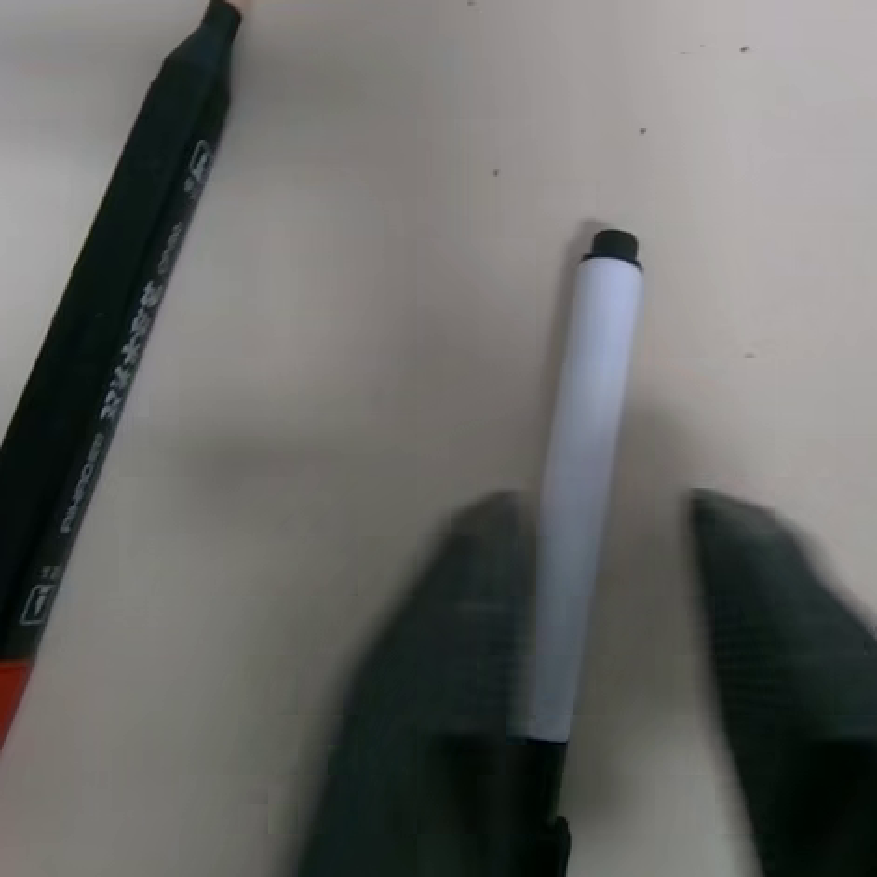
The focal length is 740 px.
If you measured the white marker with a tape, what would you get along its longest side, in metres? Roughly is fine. 0.07 metres or so.
